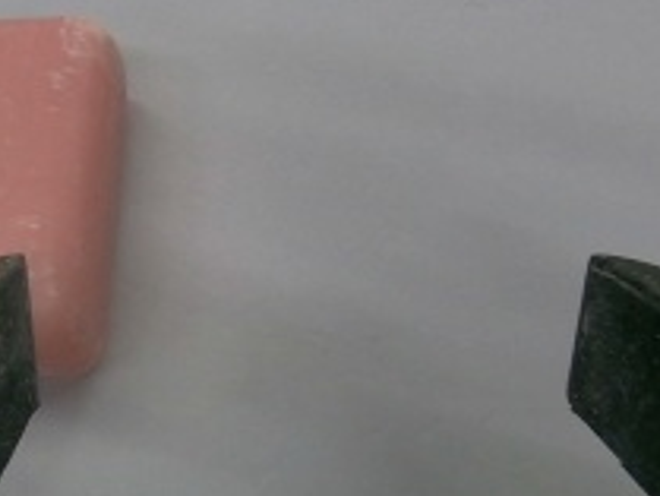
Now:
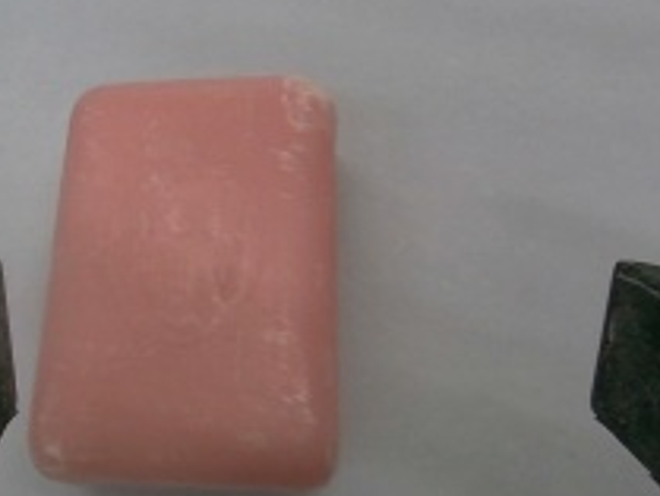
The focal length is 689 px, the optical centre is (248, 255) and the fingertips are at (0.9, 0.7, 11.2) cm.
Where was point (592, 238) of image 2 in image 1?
[364, 167]
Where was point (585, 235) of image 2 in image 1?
[358, 165]
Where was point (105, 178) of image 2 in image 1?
out of view
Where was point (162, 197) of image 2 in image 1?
out of view
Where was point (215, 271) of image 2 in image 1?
out of view
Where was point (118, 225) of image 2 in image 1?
out of view
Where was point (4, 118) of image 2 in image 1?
out of view
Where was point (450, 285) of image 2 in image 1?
[229, 209]
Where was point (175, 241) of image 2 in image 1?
out of view
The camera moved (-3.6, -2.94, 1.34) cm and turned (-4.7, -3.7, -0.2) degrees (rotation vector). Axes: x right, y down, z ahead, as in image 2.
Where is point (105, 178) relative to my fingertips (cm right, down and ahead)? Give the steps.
Match in image 1: out of view, so can't triangulate
Estimated depth ≈ 12.5 cm
Right of the camera = (x - centre x) · depth / focal length = (105 - 248) · 12.5 / 689 = -2.6 cm
Down from the camera = (y - centre y) · depth / focal length = (178 - 255) · 12.5 / 689 = -1.4 cm
From the fingertips = (right, down, depth) - fingertips = (-2.6, -1.4, 12.5) - (0.9, 0.7, 11.2) = (-3.5, -2.1, 1.3) cm
Would the fingertips close on that exact spot? no
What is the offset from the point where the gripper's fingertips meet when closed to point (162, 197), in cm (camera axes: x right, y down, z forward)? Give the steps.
Match in image 1: out of view, so can't triangulate
Estimated depth ≈ 12.2 cm
Right of the camera = (x - centre x) · depth / focal length = (162 - 248) · 12.2 / 689 = -1.5 cm
Down from the camera = (y - centre y) · depth / focal length = (197 - 255) · 12.2 / 689 = -1.0 cm
From the fingertips = (right, down, depth) - fingertips = (-1.5, -1.0, 12.2) - (0.9, 0.7, 11.2) = (-2.4, -1.7, 1.0) cm
Would the fingertips close on that exact spot? maybe
